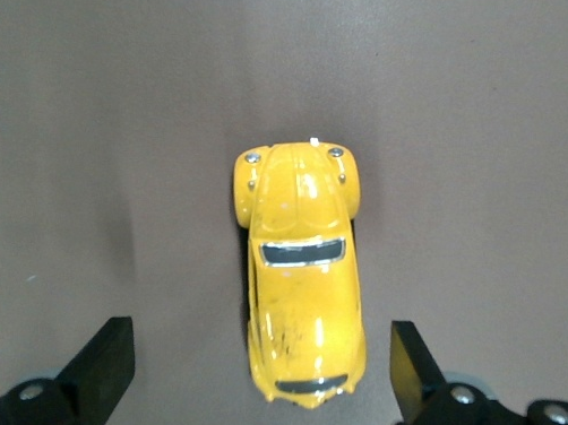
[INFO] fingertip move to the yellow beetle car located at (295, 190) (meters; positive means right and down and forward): (+0.011, -0.054, -0.008)
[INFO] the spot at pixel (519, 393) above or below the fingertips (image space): below
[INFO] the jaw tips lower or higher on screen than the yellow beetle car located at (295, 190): lower
